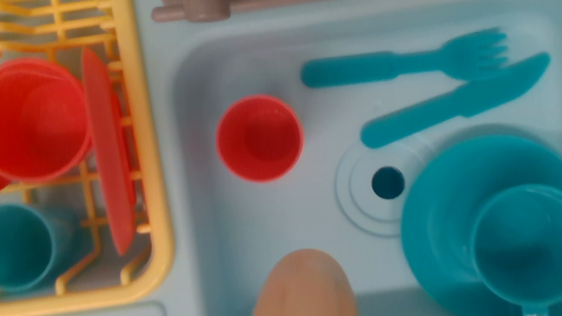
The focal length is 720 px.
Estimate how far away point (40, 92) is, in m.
0.379
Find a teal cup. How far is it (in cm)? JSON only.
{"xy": [533, 248], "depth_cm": 37.9}
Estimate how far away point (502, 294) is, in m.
0.342
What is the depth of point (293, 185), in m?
0.390
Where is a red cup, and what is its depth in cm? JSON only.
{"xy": [260, 133], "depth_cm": 38.7}
